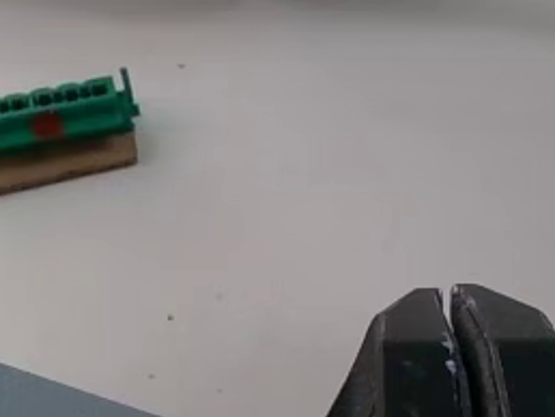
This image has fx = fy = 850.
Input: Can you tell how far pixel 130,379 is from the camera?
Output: about 201 mm
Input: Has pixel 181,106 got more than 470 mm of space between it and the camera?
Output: no
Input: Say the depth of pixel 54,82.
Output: about 261 mm
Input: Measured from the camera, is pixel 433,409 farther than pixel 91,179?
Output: no
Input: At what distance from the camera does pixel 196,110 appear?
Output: about 251 mm
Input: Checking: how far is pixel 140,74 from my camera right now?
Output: about 261 mm
